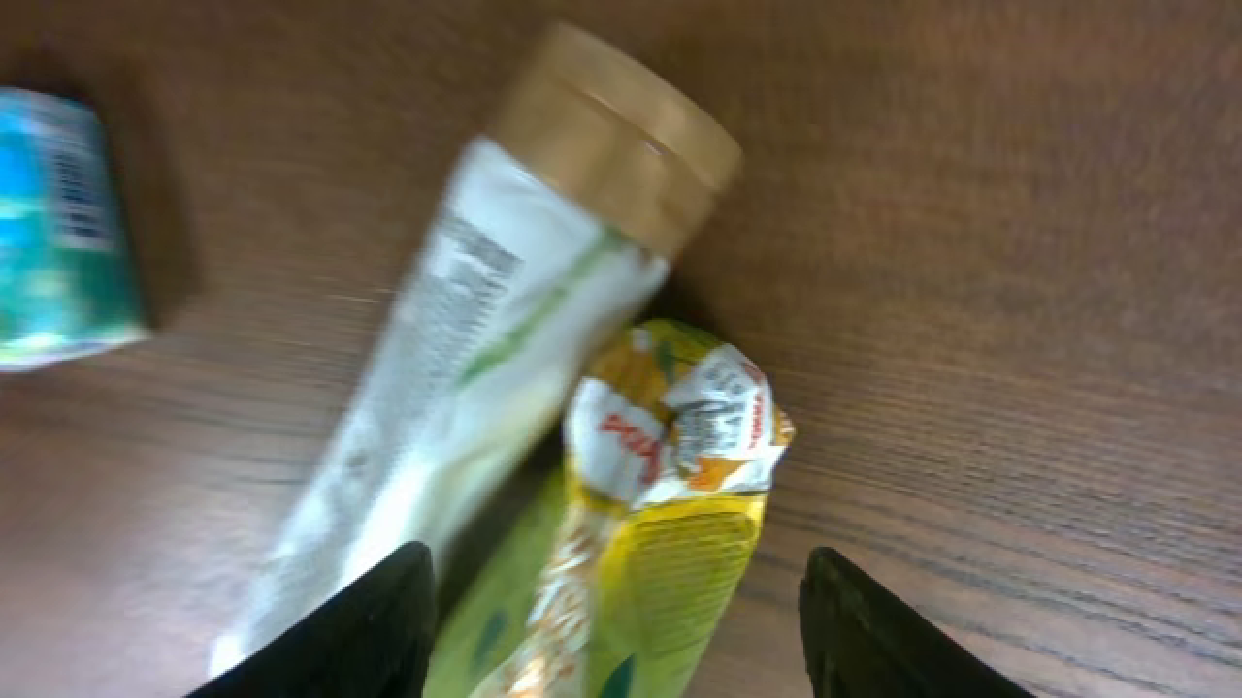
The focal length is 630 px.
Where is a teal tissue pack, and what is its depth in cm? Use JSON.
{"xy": [70, 307], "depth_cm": 17.9}
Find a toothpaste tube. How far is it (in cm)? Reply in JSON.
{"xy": [592, 175], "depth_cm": 11.2}
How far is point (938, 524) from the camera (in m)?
0.15
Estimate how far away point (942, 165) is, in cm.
14.2
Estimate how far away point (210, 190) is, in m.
0.19
